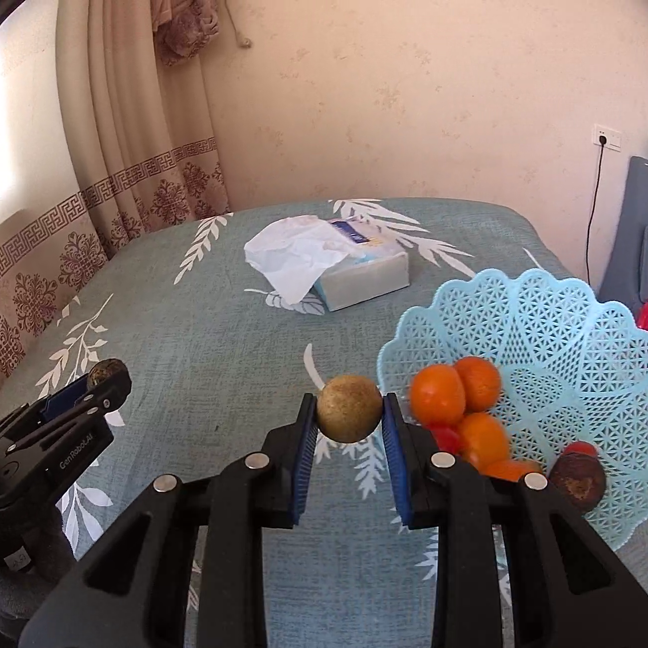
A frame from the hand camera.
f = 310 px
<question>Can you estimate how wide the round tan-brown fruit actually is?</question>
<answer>2.5 cm</answer>
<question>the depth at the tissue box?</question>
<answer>29.3 cm</answer>
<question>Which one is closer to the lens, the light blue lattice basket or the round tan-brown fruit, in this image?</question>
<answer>the round tan-brown fruit</answer>
